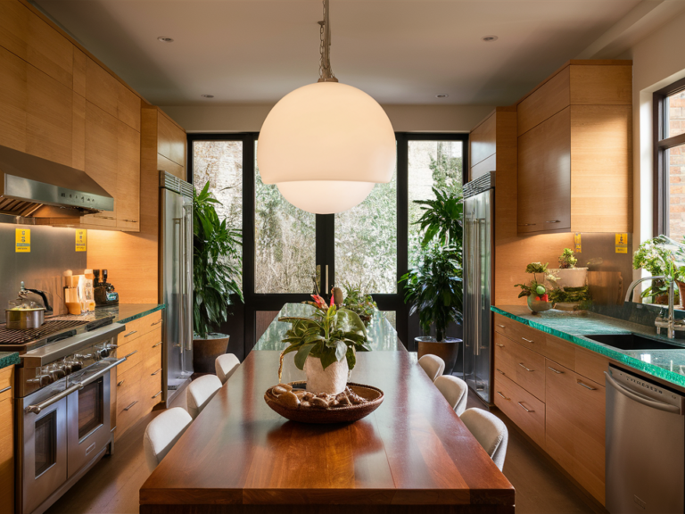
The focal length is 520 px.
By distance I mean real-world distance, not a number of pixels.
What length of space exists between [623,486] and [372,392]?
1.45m

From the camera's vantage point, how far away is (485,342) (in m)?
4.76

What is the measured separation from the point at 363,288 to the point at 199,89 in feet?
9.01

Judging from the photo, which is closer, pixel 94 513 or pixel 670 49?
pixel 94 513

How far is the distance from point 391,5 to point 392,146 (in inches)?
80.3

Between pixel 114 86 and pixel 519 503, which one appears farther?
pixel 114 86

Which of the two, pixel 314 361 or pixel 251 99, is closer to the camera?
pixel 314 361

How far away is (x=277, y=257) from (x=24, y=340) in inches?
140

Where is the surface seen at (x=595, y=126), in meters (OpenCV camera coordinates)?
(1.77, -0.92, 3.73)

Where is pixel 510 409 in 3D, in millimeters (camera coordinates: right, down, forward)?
(1344, 1219, 4225)

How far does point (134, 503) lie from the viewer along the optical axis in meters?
2.84

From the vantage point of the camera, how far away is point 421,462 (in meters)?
1.41

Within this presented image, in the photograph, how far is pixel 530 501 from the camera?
2935 mm

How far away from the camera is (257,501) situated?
1.23m

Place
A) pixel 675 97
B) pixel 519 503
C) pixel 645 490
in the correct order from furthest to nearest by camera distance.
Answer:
pixel 675 97
pixel 519 503
pixel 645 490

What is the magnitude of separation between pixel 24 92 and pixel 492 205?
3.61 metres

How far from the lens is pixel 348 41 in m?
4.00

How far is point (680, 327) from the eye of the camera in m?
2.93

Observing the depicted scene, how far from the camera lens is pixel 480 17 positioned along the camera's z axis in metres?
3.62

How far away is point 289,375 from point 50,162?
2012 mm

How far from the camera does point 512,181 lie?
186 inches

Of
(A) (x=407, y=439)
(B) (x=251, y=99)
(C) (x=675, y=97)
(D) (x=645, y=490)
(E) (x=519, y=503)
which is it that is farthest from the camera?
(B) (x=251, y=99)

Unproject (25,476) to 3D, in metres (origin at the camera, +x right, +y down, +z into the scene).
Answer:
(-1.48, 1.02, 2.38)
